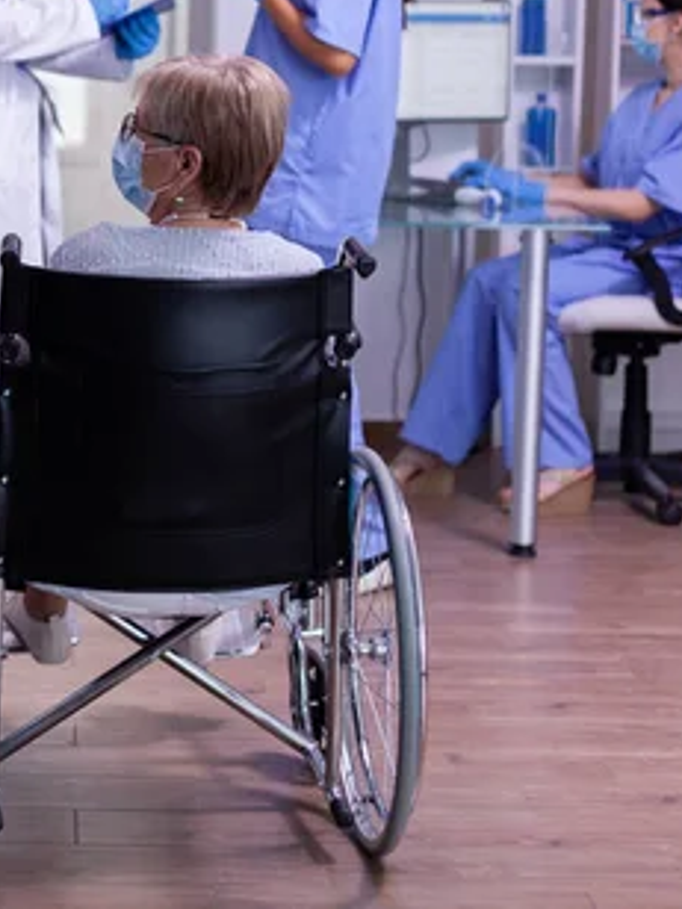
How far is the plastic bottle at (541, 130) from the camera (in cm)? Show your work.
Edges: (542, 92), (537, 168)
True size ≈ 19.6 cm
Size in pixels = sqrt((542 - 537)^2 + (168 - 92)^2) = 76 px
Focal length ≈ 2410 px
Distance from the camera = focal length * true size / size in pixels = 2410 * 19.6 / 76 = 621.5 cm
